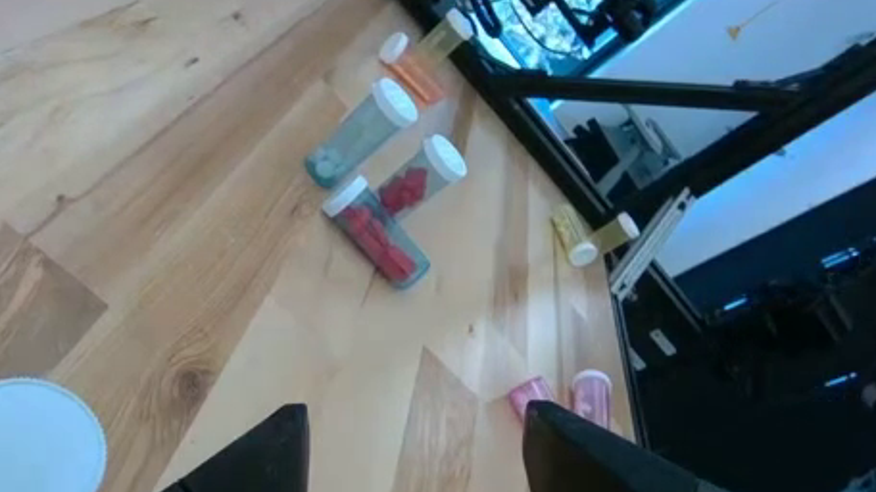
- What distance separates the white cap at column 394, row 102 from the camera?
- Looks like 0.305m.
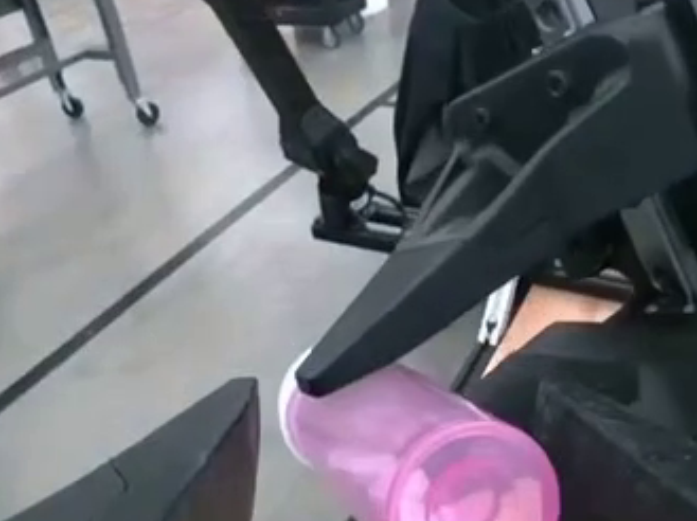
- What distance separates the pale pink bottle at column 443, row 483 from the camera?
- Looks like 0.091m.
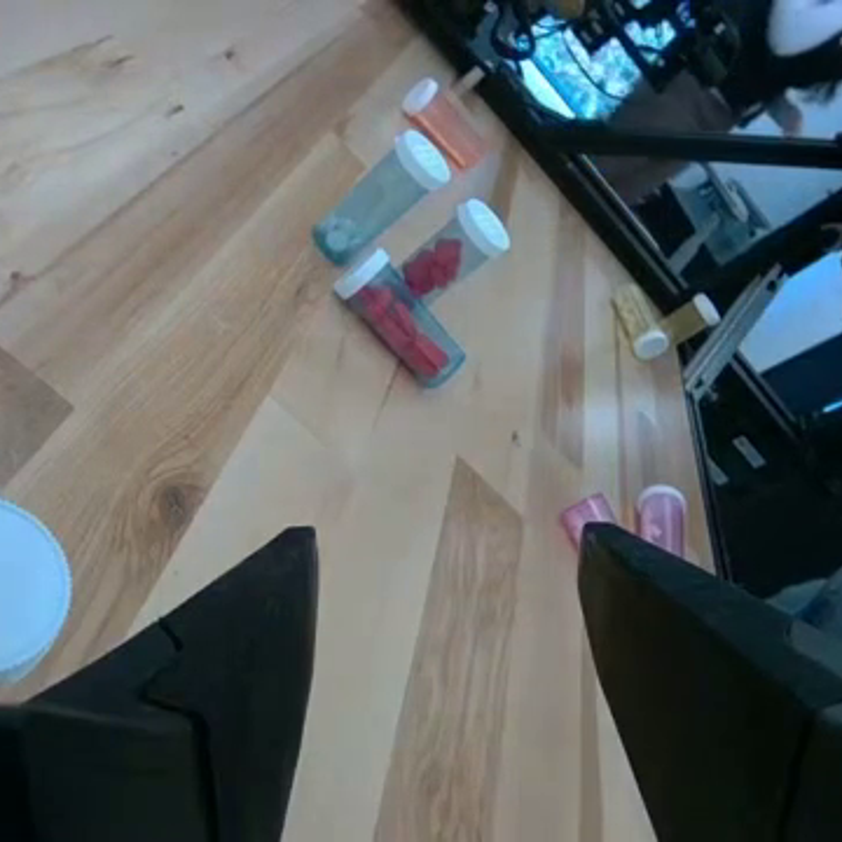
- What distance separates the white cap at column 422, row 160 from the camera?
- Looks like 0.306m.
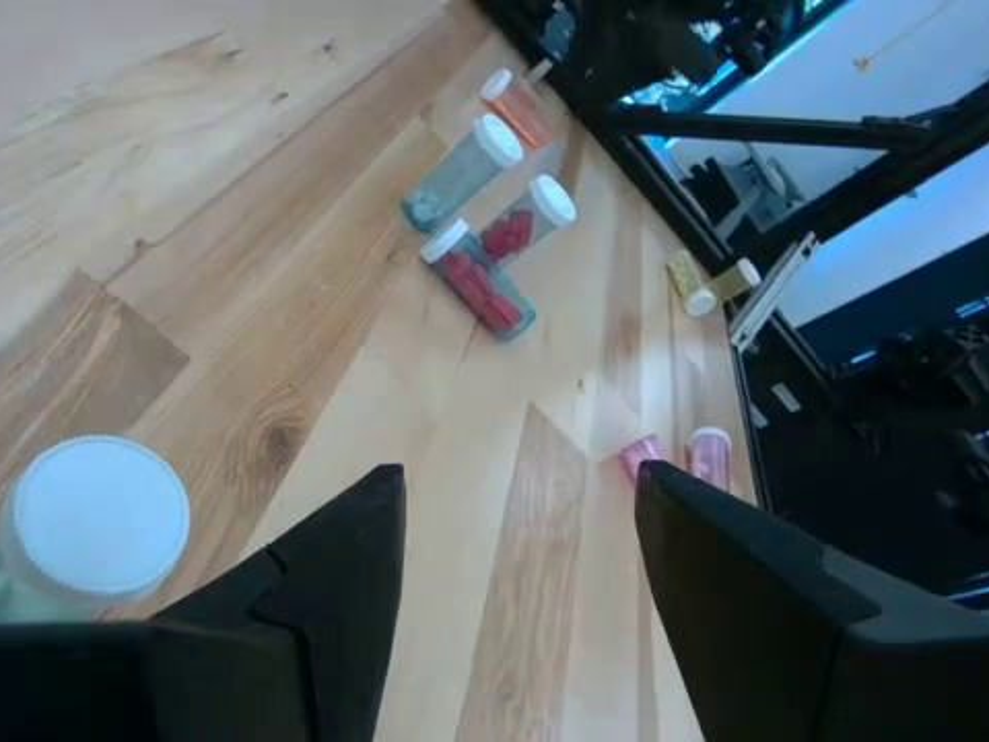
- What distance separates the small pink bottle at column 707, row 444 from the camera?
- Looks like 0.433m.
